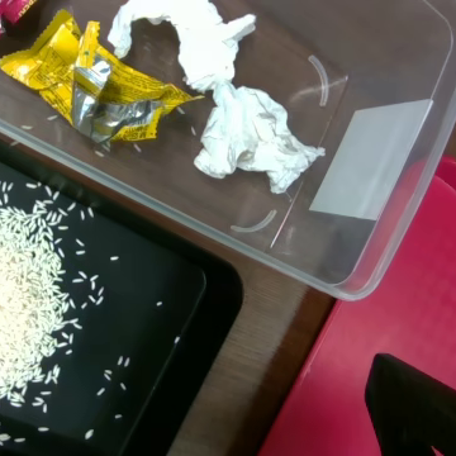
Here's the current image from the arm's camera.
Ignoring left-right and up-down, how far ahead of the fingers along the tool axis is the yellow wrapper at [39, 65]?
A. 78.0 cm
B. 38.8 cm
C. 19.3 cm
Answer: C
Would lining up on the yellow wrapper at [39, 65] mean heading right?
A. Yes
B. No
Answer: B
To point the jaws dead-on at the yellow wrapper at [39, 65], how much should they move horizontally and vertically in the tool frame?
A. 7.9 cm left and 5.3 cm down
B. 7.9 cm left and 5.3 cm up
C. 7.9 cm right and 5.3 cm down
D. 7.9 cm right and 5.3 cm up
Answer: B
